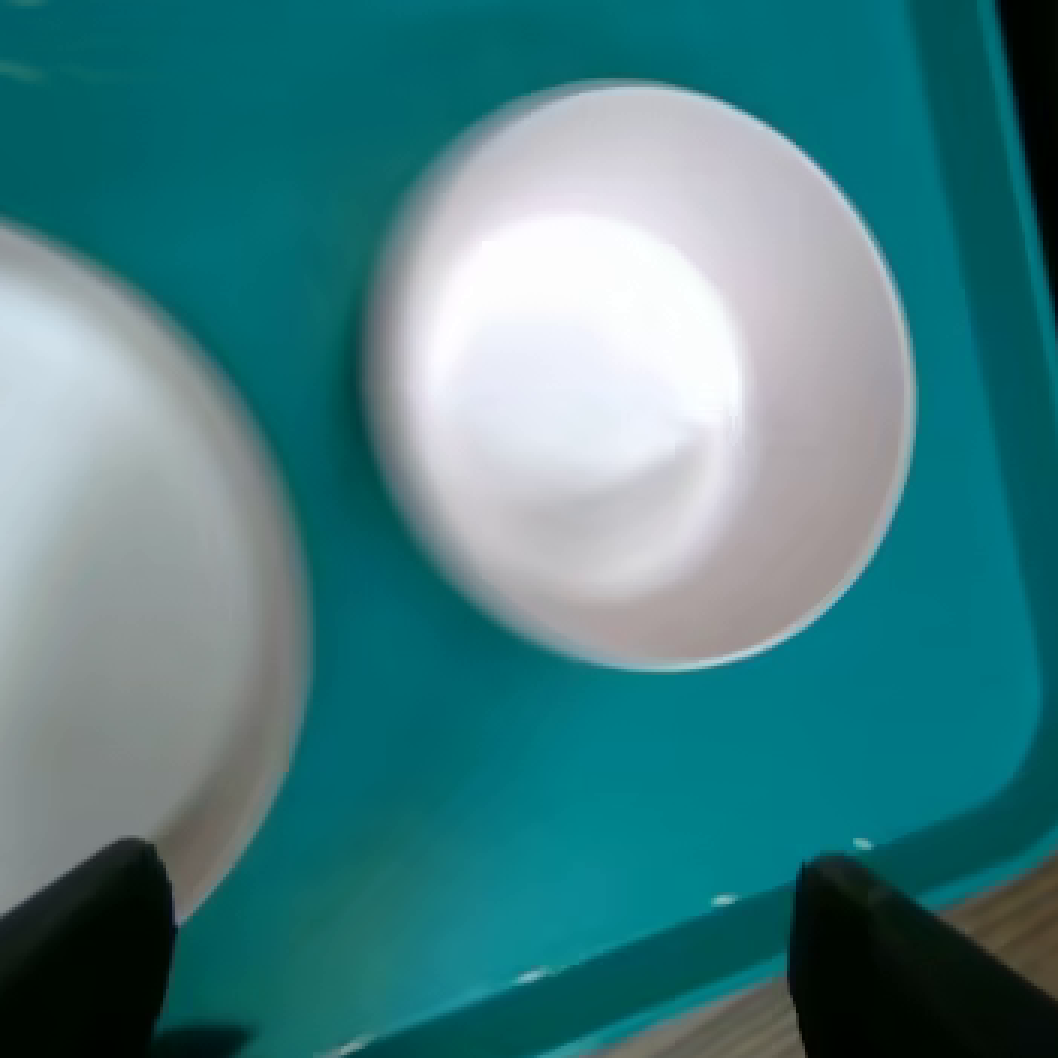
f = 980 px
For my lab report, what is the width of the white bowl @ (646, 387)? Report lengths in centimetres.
13.0cm
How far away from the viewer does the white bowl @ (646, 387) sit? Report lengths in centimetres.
24.6cm
